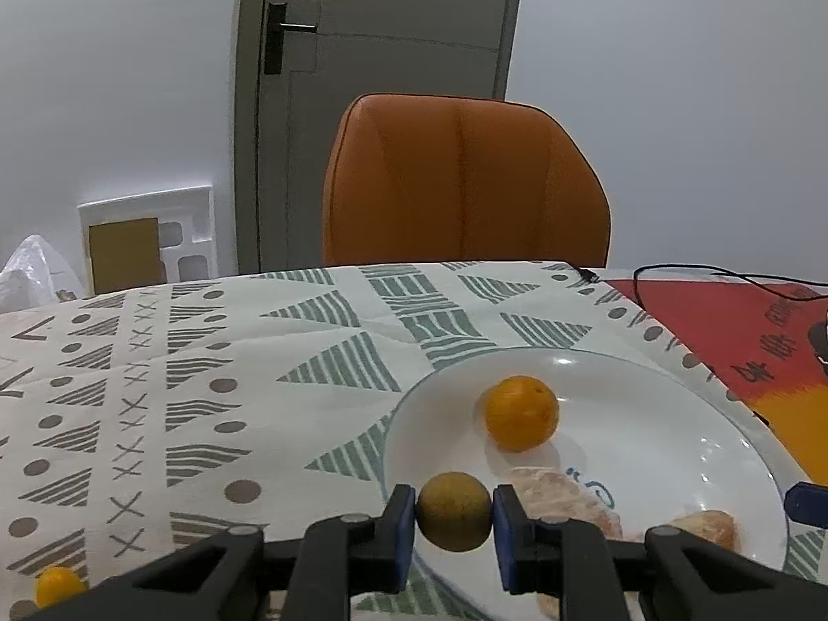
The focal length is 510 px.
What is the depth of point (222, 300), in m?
0.393
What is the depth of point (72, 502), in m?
0.201
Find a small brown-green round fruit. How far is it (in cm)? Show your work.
Position in the image: (454, 511)
Edges: (454, 472), (454, 552)
Size in pixels = 552 - 472 = 80 px
True size ≈ 2.4 cm
Depth = focal length · true size / size in pixels = 510 · 2.4 / 80 = 15.3 cm
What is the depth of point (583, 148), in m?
1.265
